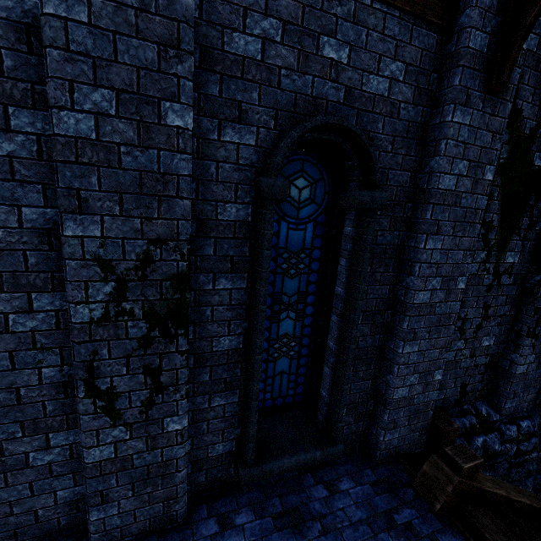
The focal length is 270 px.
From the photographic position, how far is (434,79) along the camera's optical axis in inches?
128

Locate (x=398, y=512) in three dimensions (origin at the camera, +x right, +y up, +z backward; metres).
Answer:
(1.68, -3.18, -3.55)

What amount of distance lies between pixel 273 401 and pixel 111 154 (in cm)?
380

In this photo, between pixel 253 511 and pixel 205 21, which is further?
pixel 253 511

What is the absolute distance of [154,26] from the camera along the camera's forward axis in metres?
2.02

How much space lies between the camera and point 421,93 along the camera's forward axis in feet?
10.6

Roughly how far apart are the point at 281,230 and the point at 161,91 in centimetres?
193

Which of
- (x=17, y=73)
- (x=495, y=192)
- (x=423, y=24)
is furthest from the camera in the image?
(x=495, y=192)

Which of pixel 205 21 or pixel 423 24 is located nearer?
pixel 205 21

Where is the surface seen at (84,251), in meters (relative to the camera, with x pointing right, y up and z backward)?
(-1.52, 0.16, -2.22)

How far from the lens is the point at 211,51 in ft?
7.93

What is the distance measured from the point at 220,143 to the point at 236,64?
0.70 metres

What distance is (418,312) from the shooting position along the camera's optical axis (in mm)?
3711

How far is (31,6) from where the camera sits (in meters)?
1.98

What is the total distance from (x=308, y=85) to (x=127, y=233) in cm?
230

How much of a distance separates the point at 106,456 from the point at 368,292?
11.5ft

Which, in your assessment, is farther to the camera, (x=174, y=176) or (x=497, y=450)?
(x=497, y=450)

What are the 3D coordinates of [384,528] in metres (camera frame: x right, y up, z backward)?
(1.41, -3.21, -3.36)

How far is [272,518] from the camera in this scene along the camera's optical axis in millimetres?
3365

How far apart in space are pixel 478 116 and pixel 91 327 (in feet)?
15.6

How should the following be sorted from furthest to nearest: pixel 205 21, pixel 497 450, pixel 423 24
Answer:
pixel 497 450
pixel 423 24
pixel 205 21

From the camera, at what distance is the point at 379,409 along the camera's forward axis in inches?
164

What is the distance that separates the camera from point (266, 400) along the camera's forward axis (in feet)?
13.5
